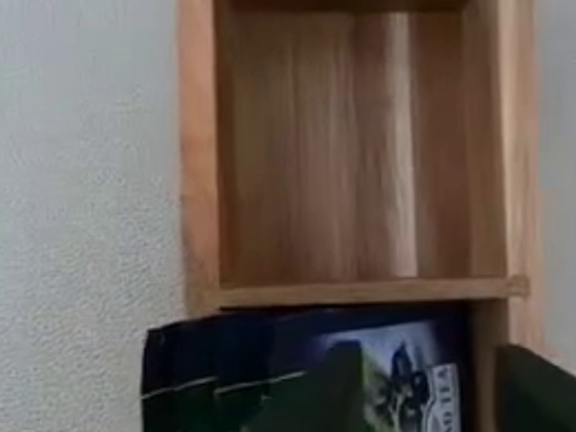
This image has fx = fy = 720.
In the depth comparison of point [204, 251] and the wooden tray at [355, 96], the closer one is point [204, 251].
The camera sees point [419, 184] at a depth of 19.6 cm.
Between point [554, 63] and point [189, 286], the more distant from the lens is point [554, 63].
The camera sees point [477, 87] at a depth of 17.5 cm.
From point [461, 233] to the wooden tray at [355, 96] it is 4.8 cm.
